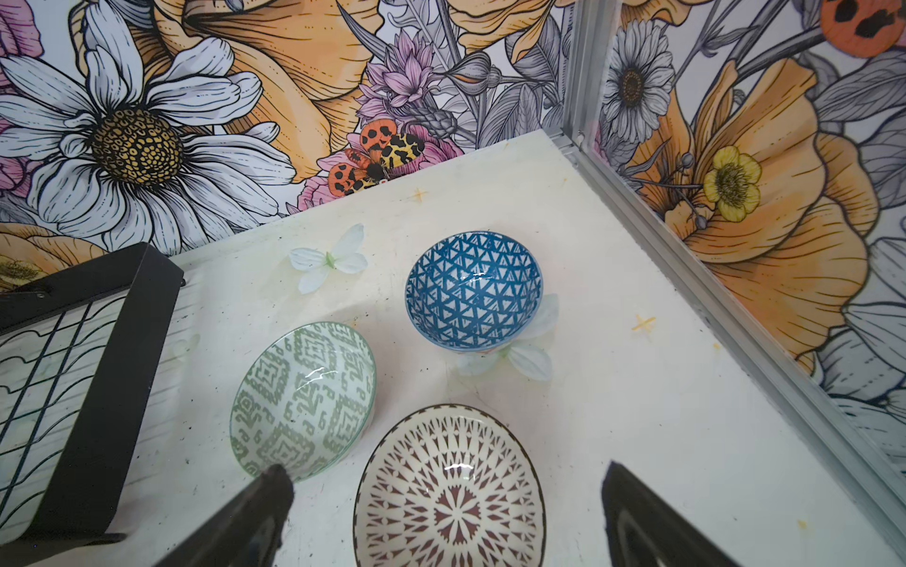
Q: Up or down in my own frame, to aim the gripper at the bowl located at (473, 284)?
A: Down
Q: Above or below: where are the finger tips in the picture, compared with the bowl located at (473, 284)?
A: Below
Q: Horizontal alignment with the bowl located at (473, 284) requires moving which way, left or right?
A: right
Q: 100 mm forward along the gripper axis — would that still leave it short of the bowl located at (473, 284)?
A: Yes
